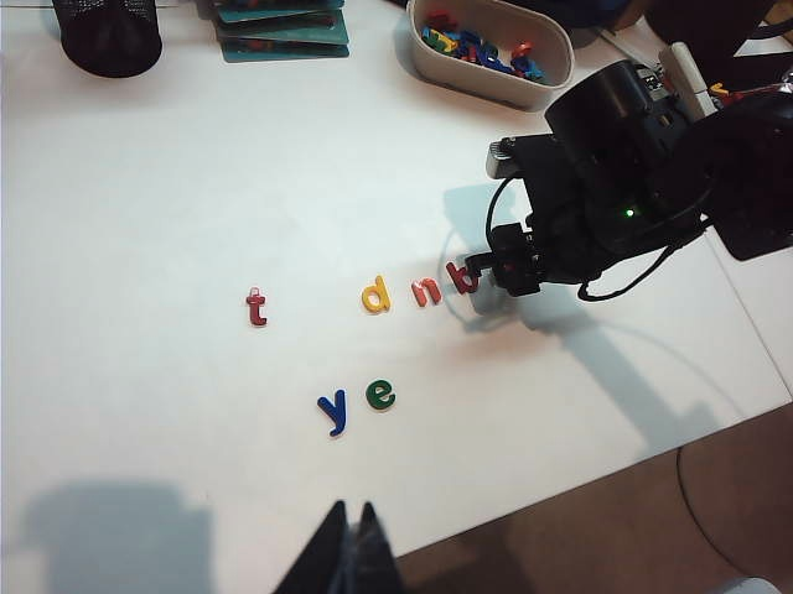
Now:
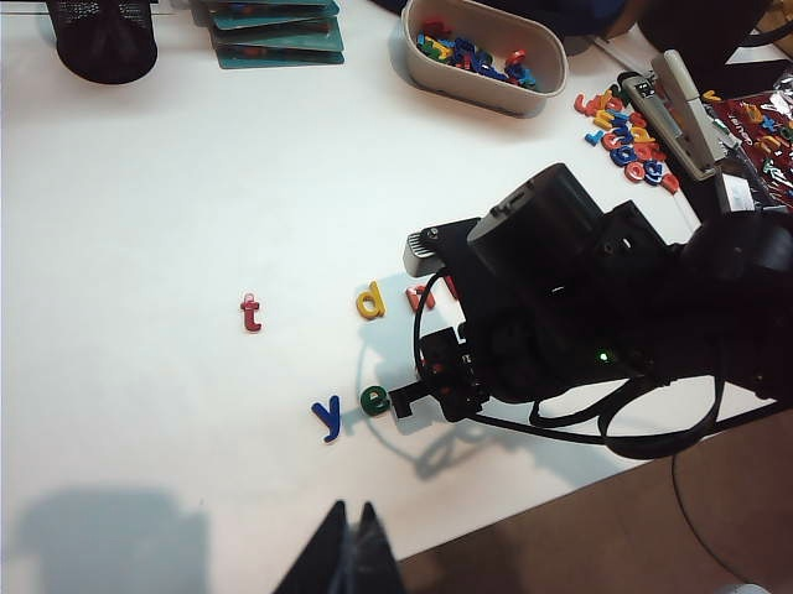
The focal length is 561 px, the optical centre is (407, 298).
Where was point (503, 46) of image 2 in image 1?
[509, 38]
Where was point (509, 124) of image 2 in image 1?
[515, 117]
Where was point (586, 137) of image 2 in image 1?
hidden
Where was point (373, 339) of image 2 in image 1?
[378, 333]
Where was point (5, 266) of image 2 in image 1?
[9, 260]
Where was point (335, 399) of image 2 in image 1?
[340, 393]
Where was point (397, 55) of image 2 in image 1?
[402, 47]
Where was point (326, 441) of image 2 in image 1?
[332, 435]
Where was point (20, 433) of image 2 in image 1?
[25, 428]
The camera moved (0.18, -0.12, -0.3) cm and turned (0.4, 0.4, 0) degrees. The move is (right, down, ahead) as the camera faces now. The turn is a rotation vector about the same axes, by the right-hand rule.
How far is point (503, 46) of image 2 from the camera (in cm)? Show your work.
In image 1: (509, 38)
Lens distortion: small
Corrected for the turn = (509, 38) rotated by (-0.4, -0.4, 0) degrees = (505, 43)
Shift in y = 43 - 46 = -3 px, too small to triangulate
Depth ≈ 66.6 cm
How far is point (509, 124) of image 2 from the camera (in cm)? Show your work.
In image 1: (515, 117)
Lens distortion: small
Corrected for the turn = (515, 117) rotated by (-0.4, -0.4, 0) degrees = (511, 122)
Shift in x = 511 - 509 = 2 px, too small to triangulate
Depth ≈ 64.1 cm
